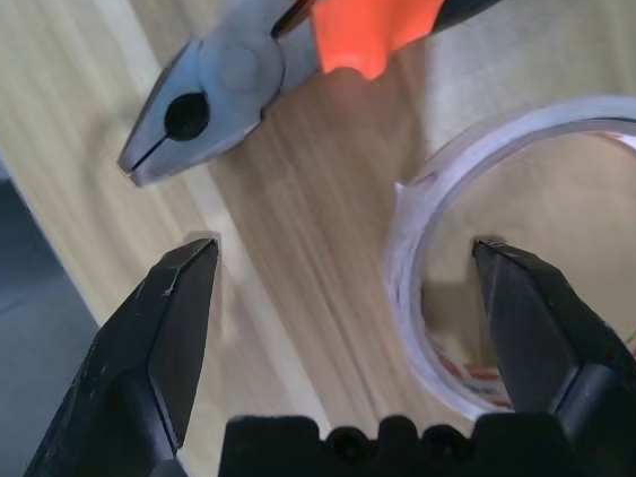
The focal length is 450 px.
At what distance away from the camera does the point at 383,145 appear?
114mm

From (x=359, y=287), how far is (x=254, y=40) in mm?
69

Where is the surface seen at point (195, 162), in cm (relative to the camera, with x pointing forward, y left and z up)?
(10.7, 2.9, 1.8)

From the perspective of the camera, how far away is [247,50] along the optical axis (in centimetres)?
9.6

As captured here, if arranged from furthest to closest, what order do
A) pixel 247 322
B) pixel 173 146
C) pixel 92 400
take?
pixel 247 322, pixel 173 146, pixel 92 400

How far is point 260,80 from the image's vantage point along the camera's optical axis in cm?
9.9

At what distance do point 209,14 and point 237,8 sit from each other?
0.02 metres

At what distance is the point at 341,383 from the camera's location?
0.440ft

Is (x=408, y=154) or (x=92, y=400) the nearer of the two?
(x=92, y=400)

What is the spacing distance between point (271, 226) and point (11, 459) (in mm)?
1290

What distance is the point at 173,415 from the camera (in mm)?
85

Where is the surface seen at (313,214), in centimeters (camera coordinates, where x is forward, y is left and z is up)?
(12.0, 0.1, 0.7)

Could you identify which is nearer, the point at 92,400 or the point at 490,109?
the point at 92,400

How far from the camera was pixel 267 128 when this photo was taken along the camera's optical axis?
0.375ft

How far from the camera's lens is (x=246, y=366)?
134 millimetres

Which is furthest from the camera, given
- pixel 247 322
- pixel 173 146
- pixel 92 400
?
pixel 247 322

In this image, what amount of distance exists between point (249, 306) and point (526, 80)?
9.3cm

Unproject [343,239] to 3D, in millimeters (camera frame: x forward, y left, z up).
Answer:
(122, -7, 0)

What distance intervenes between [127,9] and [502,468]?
0.12 m

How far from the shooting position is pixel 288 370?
13.4cm

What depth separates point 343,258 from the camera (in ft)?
0.40
